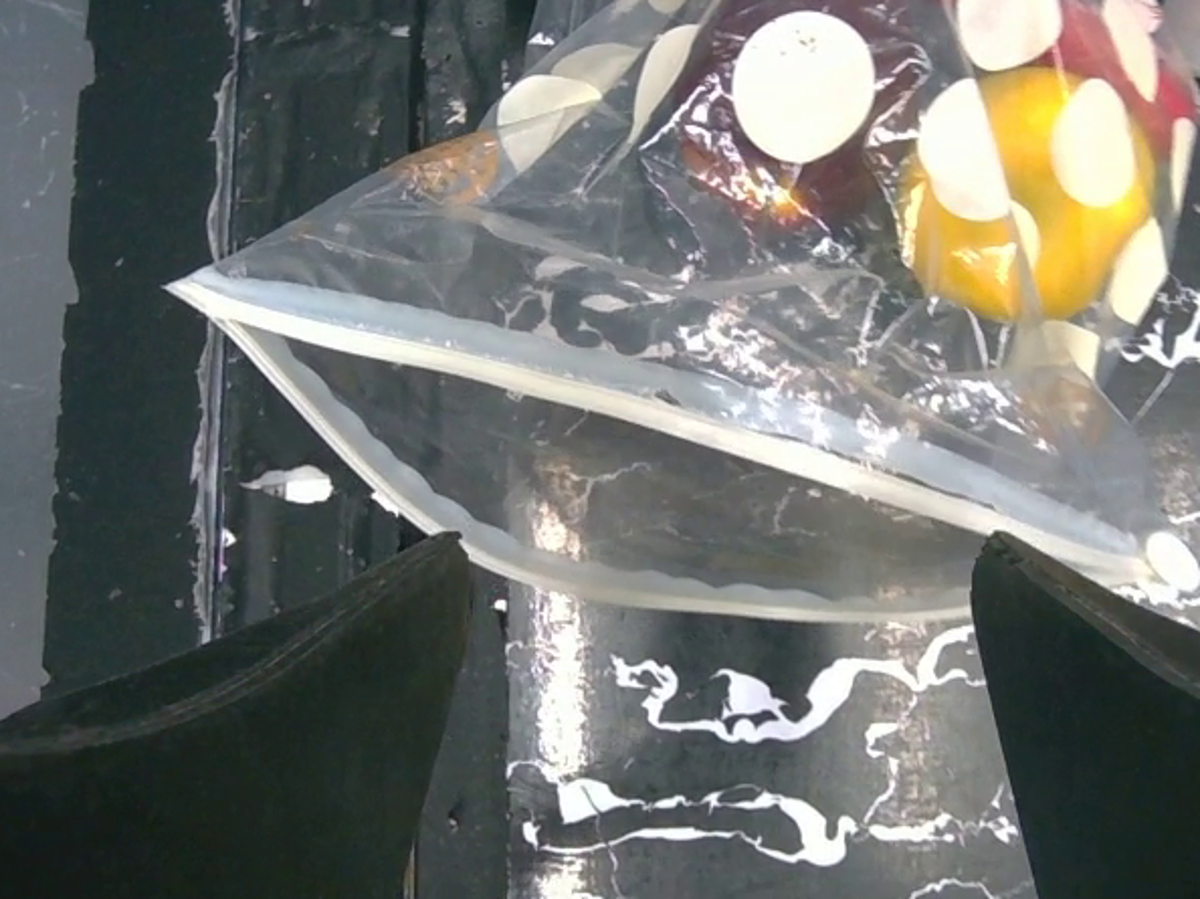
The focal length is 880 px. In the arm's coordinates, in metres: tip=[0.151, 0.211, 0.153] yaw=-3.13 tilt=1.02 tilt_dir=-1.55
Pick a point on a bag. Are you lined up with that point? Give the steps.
Bag: pixel (695, 332)
Going straight down, the gripper lands at: (724, 559)
Gap right in the image ≈ -0.005 m
Gap up in the image ≈ 0.037 m
Image right, in the arm's axes = (cos(yaw), sin(yaw)) = (cos(-3.13), sin(-3.13)) = (-1.000, -0.012)
Image up, in the arm's axes = (-sin(yaw), cos(yaw)) = (0.012, -1.000)
Move = gap right * image right + gap up * image up = -0.005 * (-1.000, -0.012) + 0.037 * (0.012, -1.000) = (0.005, -0.037) m
Goal = tip + move = (0.151, 0.211) + (0.005, -0.037) = (0.156, 0.174) m
Length of the move = sqrt(0.005^2 + (-0.037)^2) = 0.037 m
Lined up (within 0.02 m)? 0.037 >= 0.02, so no
